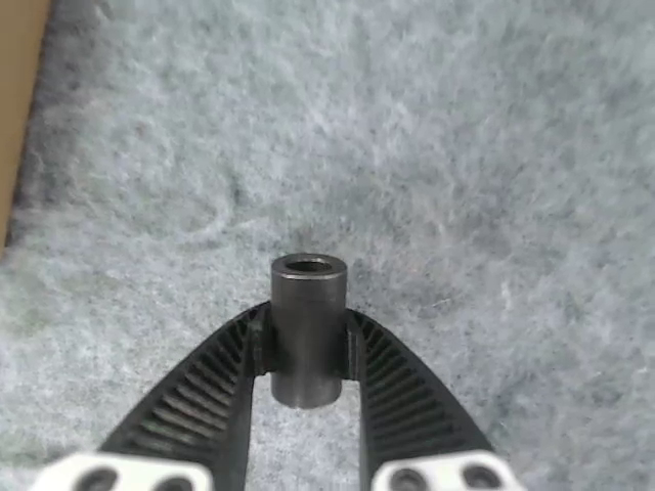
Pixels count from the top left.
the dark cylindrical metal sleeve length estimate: 39 millimeters
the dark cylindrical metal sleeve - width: 18 millimeters
